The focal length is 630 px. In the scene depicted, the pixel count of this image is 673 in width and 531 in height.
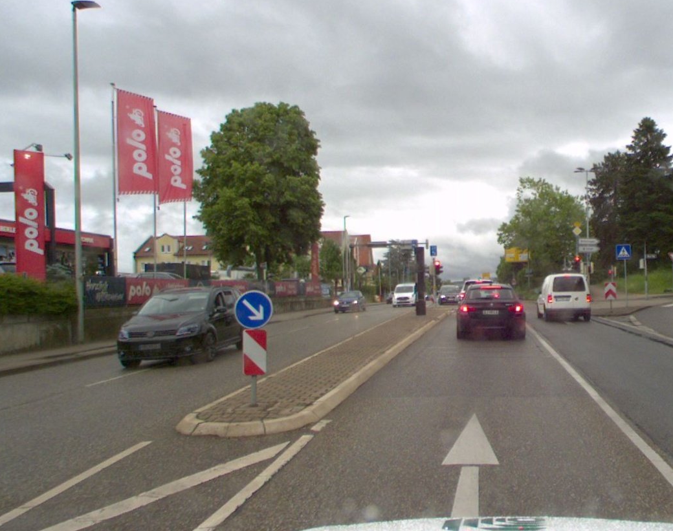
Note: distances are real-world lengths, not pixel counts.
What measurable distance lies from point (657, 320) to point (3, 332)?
19969 mm

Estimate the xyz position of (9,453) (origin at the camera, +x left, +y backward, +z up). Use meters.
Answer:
(2.97, -6.87, -1.78)

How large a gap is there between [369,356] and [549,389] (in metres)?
4.22

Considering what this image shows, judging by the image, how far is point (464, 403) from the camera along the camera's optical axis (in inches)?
297

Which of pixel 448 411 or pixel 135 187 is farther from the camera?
pixel 135 187

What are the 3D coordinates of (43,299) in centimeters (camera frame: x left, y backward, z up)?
(775, -1998, -97)

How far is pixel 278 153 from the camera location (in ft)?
182

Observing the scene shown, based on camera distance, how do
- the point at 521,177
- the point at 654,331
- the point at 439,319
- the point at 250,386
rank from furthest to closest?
the point at 521,177, the point at 439,319, the point at 654,331, the point at 250,386

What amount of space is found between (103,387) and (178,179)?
18.4m

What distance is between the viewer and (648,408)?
21.7 ft

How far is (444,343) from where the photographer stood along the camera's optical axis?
15.3 m

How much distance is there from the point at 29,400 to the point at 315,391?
490 cm

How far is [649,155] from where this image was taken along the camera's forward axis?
67.0 meters

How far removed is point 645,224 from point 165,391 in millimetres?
68599

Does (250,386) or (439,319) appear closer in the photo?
(250,386)

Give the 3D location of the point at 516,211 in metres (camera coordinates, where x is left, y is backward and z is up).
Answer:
(-20.94, -69.58, 6.23)

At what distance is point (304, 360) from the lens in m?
11.7

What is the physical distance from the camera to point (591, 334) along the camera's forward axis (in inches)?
642

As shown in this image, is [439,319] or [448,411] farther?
[439,319]

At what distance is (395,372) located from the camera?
1039 cm

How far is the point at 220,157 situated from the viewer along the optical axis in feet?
182

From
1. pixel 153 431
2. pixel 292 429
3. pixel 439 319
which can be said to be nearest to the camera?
pixel 292 429

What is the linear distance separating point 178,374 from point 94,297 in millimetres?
11807
